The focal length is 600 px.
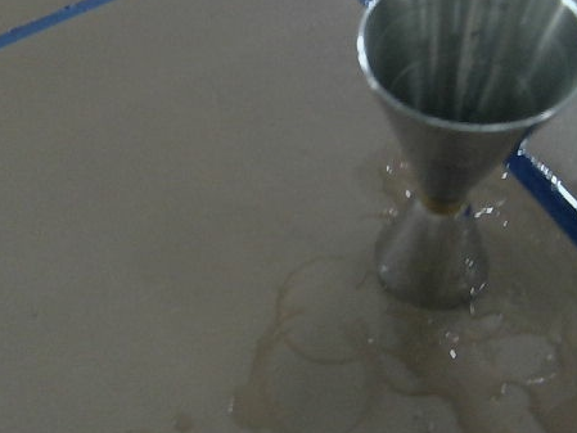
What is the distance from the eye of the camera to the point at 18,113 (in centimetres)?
28.6

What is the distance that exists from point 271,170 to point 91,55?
0.119m

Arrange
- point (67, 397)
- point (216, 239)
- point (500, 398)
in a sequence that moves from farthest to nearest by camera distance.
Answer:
point (216, 239) → point (67, 397) → point (500, 398)

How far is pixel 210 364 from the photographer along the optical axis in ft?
0.710

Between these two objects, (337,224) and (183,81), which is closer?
(337,224)

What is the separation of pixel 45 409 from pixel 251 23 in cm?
19.3

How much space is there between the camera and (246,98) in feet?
0.890

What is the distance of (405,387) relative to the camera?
203 mm

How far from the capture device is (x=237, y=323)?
0.222m

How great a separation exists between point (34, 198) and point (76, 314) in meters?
0.061

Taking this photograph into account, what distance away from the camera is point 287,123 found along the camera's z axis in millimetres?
261

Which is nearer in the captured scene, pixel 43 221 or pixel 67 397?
pixel 67 397

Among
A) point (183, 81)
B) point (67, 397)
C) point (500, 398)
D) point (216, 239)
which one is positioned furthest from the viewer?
point (183, 81)

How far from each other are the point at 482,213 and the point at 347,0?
13.2 cm

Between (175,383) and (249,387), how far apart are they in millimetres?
27

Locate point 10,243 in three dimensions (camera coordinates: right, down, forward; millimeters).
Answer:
(-115, 11, 253)

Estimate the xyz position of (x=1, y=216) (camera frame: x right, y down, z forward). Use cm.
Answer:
(-12.3, 0.0, 26.0)

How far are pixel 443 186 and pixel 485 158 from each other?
0.021 metres

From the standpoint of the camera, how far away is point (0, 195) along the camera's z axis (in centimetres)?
26.5

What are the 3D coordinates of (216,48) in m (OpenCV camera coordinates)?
(-0.035, -0.082, 0.289)

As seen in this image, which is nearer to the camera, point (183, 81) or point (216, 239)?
point (216, 239)

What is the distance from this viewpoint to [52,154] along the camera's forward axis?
0.891 feet

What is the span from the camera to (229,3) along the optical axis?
0.303m
